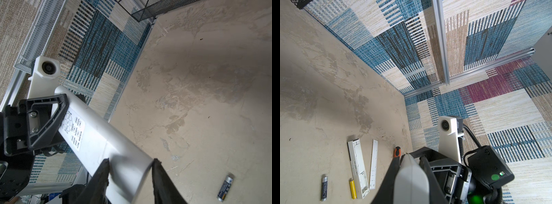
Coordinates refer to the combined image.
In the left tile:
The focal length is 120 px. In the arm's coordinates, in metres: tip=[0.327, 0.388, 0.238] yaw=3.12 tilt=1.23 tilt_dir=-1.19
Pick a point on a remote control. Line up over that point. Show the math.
Remote control: pixel (96, 130)
Going straight down, the gripper lands at: (129, 166)
Gap right in the picture ≈ -0.018 m
Gap up in the picture ≈ 0.028 m
Picture right, in the arm's axes = (cos(yaw), sin(yaw)) = (cos(3.12), sin(3.12)) = (-1.000, 0.022)
Picture up, in the arm's axes = (-sin(yaw), cos(yaw)) = (-0.022, -1.000)
Move = gap right · picture right + gap up · picture up = -0.018 · (-1.000, 0.022) + 0.028 · (-0.022, -1.000) = (0.017, -0.028) m
New position = tip + move = (0.327, 0.388) + (0.017, -0.028) = (0.344, 0.360) m
Distance to move = √(0.017² + (-0.028)²) = 0.033 m
Lined up to begin with (within 0.02 m)? 0.033 ≥ 0.02, so no
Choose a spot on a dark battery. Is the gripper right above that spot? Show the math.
Dark battery: pixel (225, 187)
Going straight down, the gripper lands at: (129, 166)
Gap right in the picture ≈ 0.010 m
Gap up in the picture ≈ -0.020 m
Picture right, in the arm's axes = (cos(yaw), sin(yaw)) = (cos(3.12), sin(3.12)) = (-1.000, 0.022)
Picture up, in the arm's axes = (-sin(yaw), cos(yaw)) = (-0.022, -1.000)
Move = gap right · picture right + gap up · picture up = 0.010 · (-1.000, 0.022) + (-0.020) · (-0.022, -1.000) = (-0.010, 0.020) m
New position = tip + move = (0.327, 0.388) + (-0.010, 0.020) = (0.317, 0.408) m
Distance to move = √((-0.010)² + 0.020²) = 0.022 m
Lined up (within 0.02 m)? 0.022 ≥ 0.02, so no
